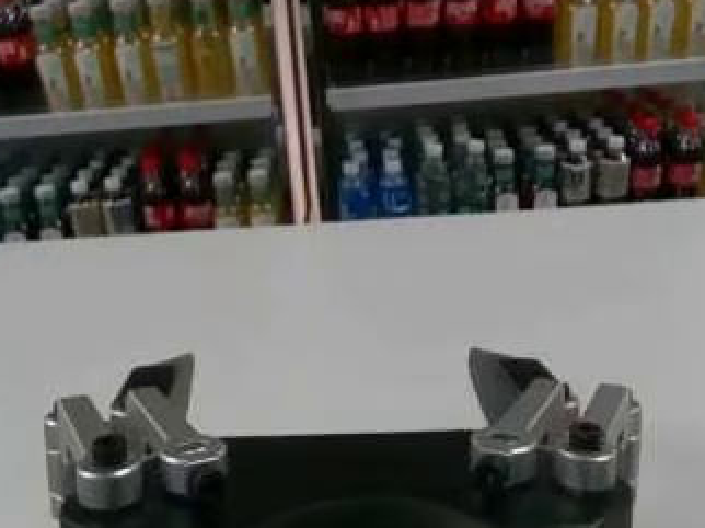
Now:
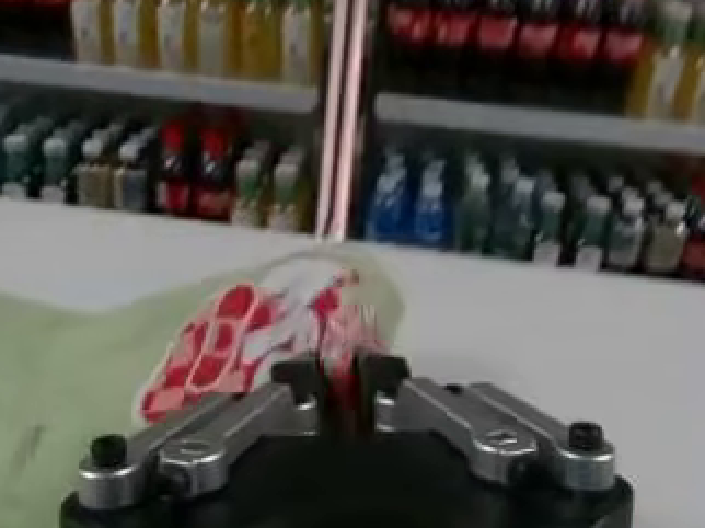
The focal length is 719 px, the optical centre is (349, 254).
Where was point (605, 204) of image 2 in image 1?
[551, 149]
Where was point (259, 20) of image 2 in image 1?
[208, 42]
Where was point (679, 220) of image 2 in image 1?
[621, 151]
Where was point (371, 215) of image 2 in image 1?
[342, 199]
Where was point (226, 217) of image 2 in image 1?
[211, 225]
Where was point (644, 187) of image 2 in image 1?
[586, 126]
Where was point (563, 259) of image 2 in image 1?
[523, 205]
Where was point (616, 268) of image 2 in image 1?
[572, 203]
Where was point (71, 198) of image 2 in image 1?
[67, 235]
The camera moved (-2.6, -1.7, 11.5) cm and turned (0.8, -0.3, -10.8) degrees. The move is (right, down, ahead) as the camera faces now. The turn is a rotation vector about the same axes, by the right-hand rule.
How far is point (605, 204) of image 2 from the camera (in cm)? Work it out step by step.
In image 1: (551, 149)
Lens distortion: small
Without the rotation = (551, 149) rotated by (-0.8, 0.3, 10.8) degrees = (570, 199)
Parallax in x = 570 - 605 = -35 px
Pixels from centre = 570 - 349 = 221 px
Depth = (focal length · move right - pixels from centre · move ahead) / parallax = (719 · (-2.6) - 221 · 11.5) / (-35) = (-1869.4 - 2541.5) / (-35) = -4410.9 / (-35) = 126.0 cm
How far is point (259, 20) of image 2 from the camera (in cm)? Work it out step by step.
In image 1: (208, 42)
Lens distortion: small
Without the rotation = (208, 42) rotated by (-0.8, 0.3, 10.8) degrees = (254, 31)
Parallax in y = 31 - 20 = 11 px
Pixels from centre = 31 - 254 = -223 px
Depth = (focal length · move down - pixels from centre · move ahead) / parallax = (719 · (-1.7) - (-223) · 11.5) / 11 = (-1222.3 - (-2564.5)) / 11 = 1342.2 / 11 = 122.0 cm
